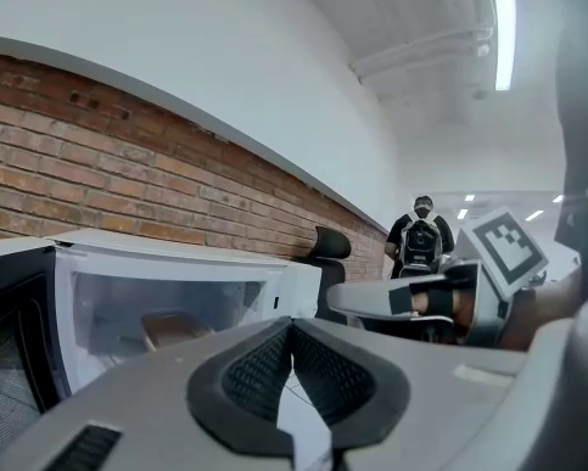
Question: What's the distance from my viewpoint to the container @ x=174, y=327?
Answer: Depth: 0.283 meters.

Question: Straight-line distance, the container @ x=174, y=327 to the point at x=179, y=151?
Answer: Looks like 0.586 meters.

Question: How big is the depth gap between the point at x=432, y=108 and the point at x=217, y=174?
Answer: Approximately 1.161 meters.

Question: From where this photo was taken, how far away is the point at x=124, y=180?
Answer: It's roughly 0.435 meters from the lens.

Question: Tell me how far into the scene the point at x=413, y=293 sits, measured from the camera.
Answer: I'd say 0.126 meters.

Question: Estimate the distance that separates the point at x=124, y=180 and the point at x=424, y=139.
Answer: About 3.554 meters, straight-line.

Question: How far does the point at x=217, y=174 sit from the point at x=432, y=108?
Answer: It comes to 2.876 meters.

